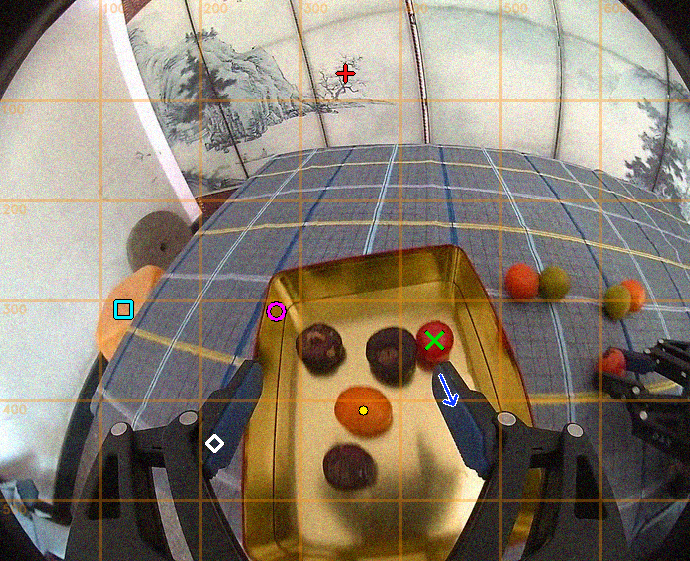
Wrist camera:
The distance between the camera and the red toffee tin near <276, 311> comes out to twenty-three centimetres.
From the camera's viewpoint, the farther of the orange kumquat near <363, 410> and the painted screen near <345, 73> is the painted screen.
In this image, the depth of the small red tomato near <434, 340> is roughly nineteen centimetres.
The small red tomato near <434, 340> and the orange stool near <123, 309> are eighty-seven centimetres apart.
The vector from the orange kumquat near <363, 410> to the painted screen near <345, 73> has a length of one hundred eight centimetres.
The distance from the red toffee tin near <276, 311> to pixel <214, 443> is eighteen centimetres.
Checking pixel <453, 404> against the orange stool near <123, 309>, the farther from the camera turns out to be the orange stool near <123, 309>.
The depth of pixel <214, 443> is six centimetres.
